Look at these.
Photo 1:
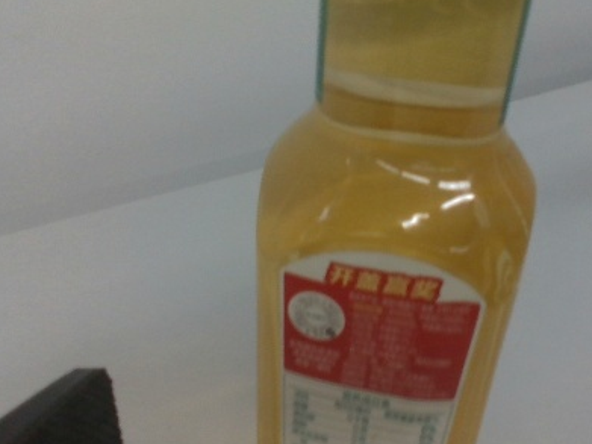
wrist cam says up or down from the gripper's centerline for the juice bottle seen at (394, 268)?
The gripper should go up.
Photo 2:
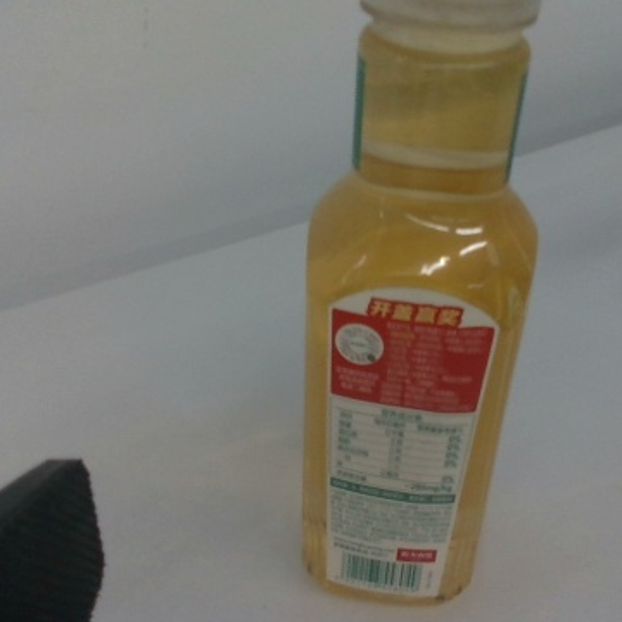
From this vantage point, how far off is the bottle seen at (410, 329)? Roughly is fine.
Close to 19 cm.
